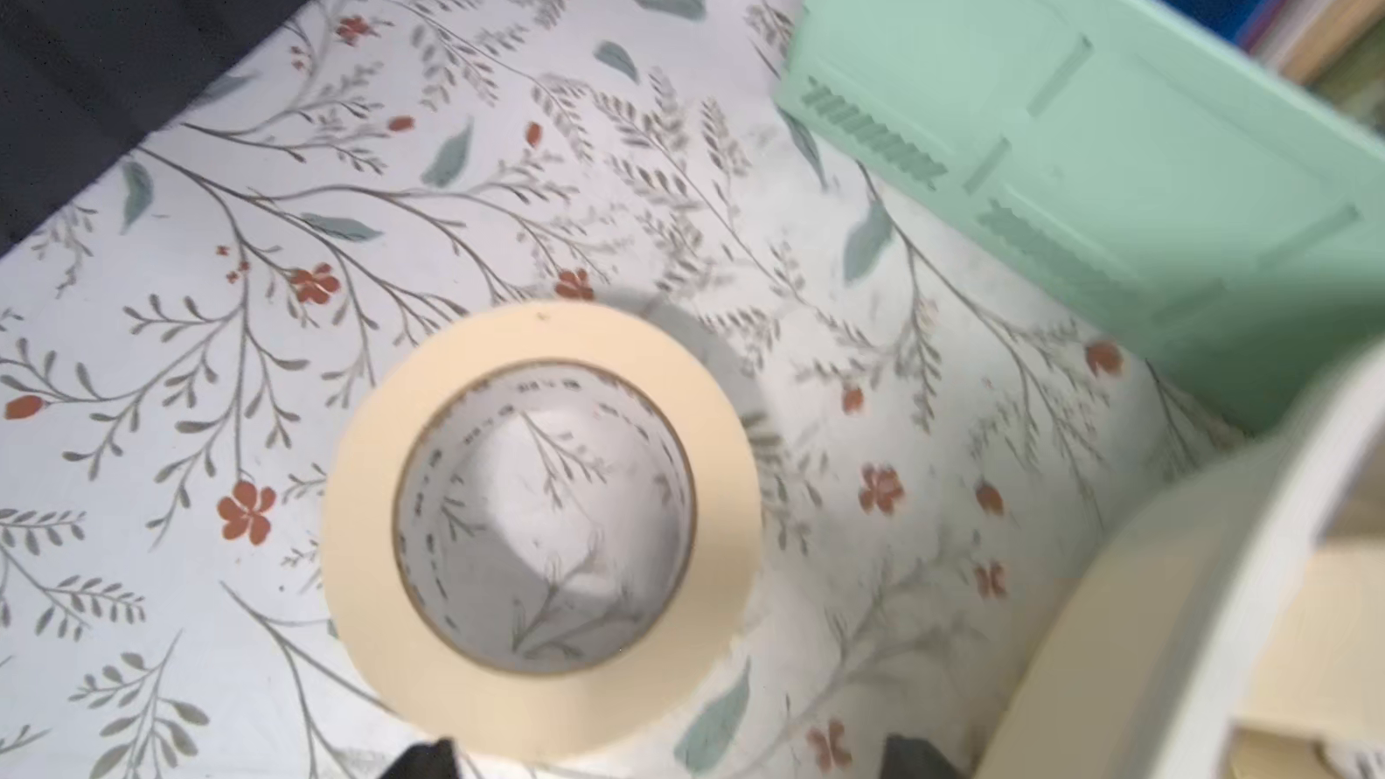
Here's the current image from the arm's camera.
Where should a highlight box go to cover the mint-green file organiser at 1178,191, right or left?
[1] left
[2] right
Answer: [2] right
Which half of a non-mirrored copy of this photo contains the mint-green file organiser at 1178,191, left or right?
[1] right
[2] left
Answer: [1] right
